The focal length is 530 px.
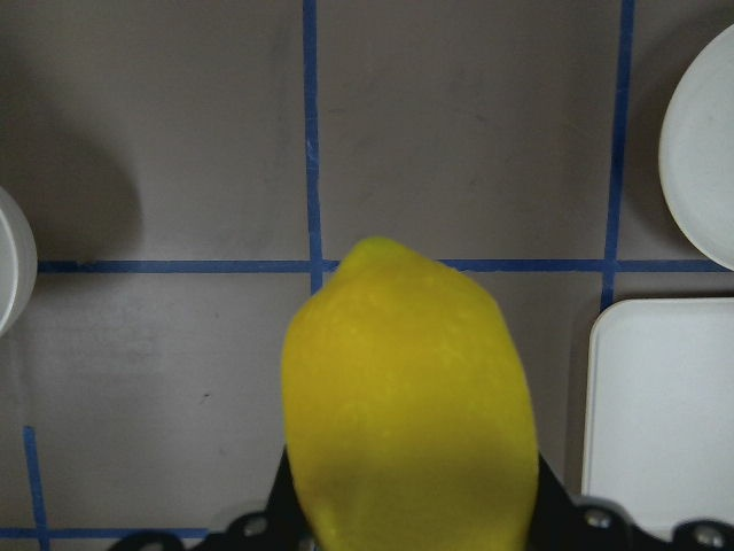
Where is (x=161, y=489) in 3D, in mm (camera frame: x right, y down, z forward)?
(-181, 186, 464)

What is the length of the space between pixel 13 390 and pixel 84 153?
0.210 m

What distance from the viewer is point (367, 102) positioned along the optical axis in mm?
406

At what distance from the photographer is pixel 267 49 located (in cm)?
39.8

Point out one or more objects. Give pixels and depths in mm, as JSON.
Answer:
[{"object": "lemon", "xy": [413, 389], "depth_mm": 122}]

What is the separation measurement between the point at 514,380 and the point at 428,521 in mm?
39

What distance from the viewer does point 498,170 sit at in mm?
417

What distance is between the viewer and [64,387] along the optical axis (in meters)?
0.446

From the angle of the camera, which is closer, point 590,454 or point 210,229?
point 210,229

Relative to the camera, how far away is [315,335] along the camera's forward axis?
13.2cm

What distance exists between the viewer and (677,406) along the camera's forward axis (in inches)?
17.84

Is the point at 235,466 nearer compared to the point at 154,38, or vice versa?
the point at 154,38

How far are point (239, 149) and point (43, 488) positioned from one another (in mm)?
341

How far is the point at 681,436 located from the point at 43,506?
1.838 ft

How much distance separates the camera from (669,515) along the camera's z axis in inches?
18.59

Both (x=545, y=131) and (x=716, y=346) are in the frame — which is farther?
(x=716, y=346)

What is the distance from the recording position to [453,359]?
124 mm

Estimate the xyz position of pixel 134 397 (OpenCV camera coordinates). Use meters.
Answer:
(-0.197, 0.103, 0.448)
